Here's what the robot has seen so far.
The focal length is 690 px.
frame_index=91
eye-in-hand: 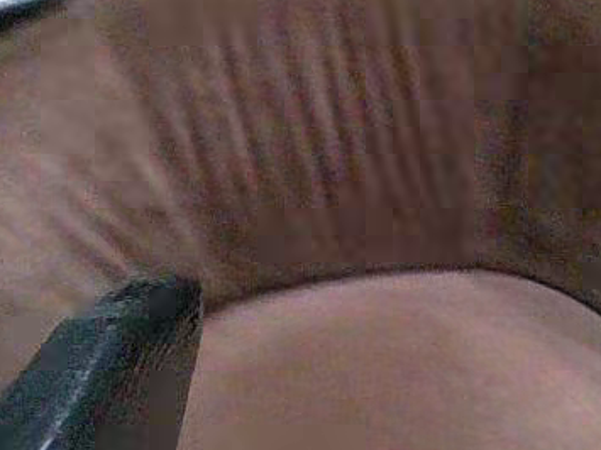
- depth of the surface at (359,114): 703 mm.
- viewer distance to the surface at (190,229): 739 mm.
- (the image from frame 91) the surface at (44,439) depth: 65 mm.
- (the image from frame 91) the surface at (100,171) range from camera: 698 mm.
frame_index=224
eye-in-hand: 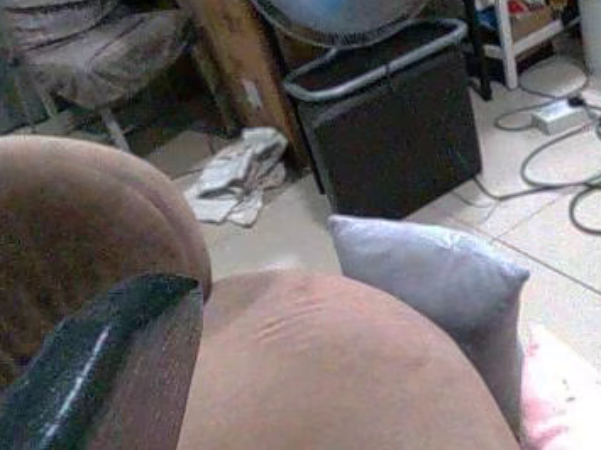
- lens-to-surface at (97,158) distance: 805 mm.
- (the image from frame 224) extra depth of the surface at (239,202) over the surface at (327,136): 407 mm.
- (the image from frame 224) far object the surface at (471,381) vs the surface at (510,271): The surface at (510,271).
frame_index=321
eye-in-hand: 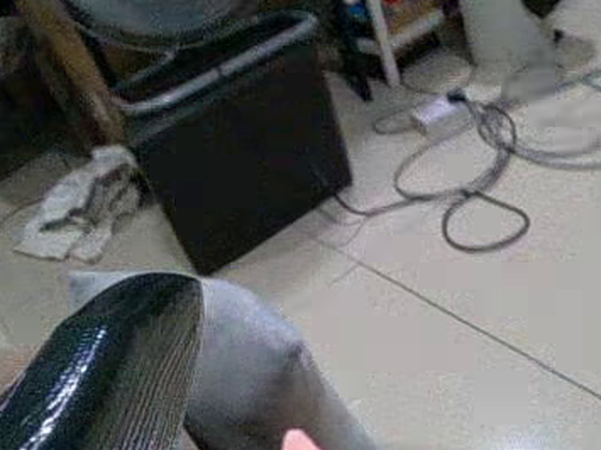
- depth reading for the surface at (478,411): 879 mm.
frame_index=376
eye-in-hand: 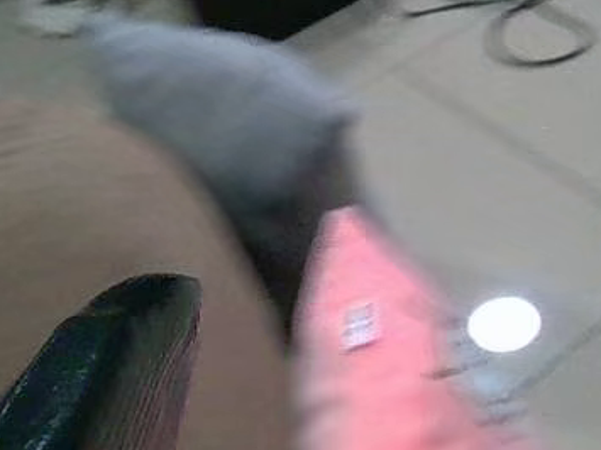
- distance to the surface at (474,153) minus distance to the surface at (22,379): 841 mm.
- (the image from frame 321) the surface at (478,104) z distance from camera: 1487 mm.
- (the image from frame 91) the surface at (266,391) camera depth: 649 mm.
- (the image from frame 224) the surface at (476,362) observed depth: 792 mm.
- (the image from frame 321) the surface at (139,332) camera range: 80 mm.
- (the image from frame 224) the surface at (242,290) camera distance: 844 mm.
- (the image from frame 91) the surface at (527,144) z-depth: 643 mm.
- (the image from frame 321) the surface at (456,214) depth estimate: 1222 mm.
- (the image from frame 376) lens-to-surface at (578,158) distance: 864 mm.
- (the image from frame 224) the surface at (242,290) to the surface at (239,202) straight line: 947 mm.
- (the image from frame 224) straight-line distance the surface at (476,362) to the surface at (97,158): 493 mm.
